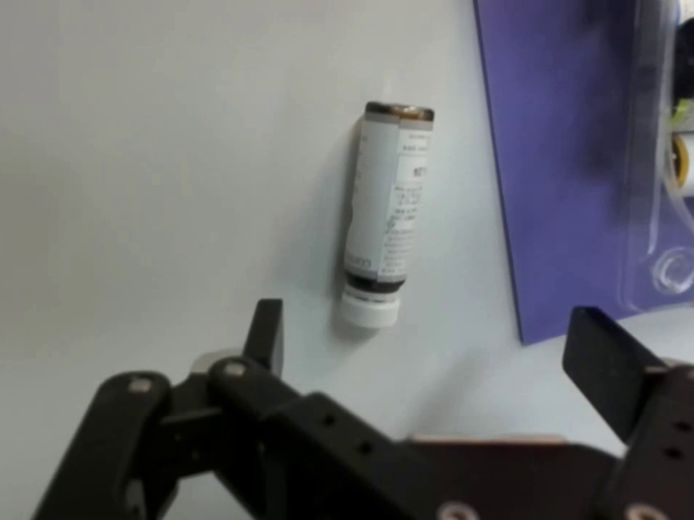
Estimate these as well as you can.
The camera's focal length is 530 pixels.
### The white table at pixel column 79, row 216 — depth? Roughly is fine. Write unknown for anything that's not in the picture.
185 mm

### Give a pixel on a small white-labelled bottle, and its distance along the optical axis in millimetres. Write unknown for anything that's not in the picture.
column 389, row 198, 177 mm

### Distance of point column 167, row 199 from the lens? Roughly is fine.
188 mm

